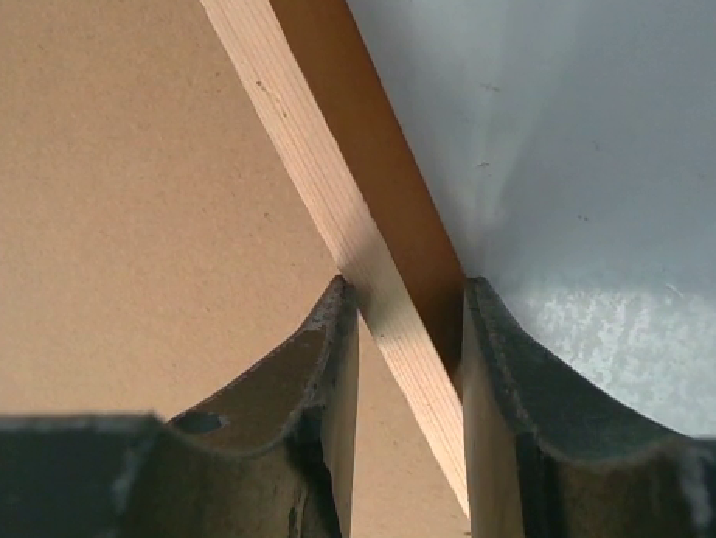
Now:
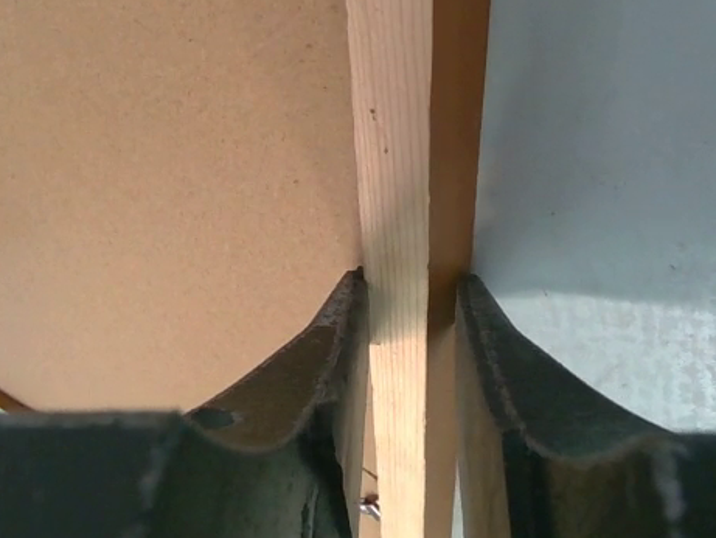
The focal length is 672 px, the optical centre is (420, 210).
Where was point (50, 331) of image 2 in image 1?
[21, 378]
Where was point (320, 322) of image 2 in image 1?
on the gripper
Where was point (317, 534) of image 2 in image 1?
on the gripper
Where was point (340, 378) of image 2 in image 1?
on the gripper
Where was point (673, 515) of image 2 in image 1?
on the gripper
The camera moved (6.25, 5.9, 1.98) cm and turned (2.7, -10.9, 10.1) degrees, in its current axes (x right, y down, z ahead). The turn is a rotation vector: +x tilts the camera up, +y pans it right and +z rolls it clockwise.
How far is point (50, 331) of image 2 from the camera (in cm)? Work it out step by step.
Same point in image 1: (21, 378)
Lens distortion: small
With the camera's turn undone = (21, 378) rotated by (-2.7, 10.9, -10.1) degrees = (208, 449)
Shift in x = 208 - 50 = 158 px
Pixels from centre = 208 - 420 = -212 px
Depth = (focal length * move right - pixels from centre * move ahead) / shift = (672 * 6.25 - (-212) * 1.98) / 158 = (4200 - (-419.76)) / 158 = 4619.76 / 158 = 29.2 cm
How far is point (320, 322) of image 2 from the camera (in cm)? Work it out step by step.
Same point in image 1: it moves with the camera, so can't triangulate
Depth: about 11.1 cm
